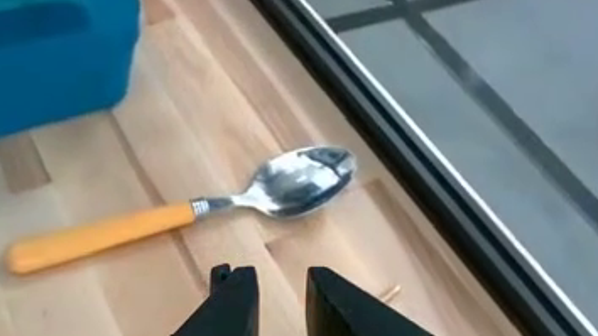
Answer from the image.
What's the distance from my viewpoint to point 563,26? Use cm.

202.9 cm

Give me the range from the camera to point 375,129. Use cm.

35.3 cm

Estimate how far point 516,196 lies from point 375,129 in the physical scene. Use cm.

127.7 cm

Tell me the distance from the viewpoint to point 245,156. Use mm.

331 mm

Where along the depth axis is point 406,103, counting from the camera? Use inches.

64.5 in

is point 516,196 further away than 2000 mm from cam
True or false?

false

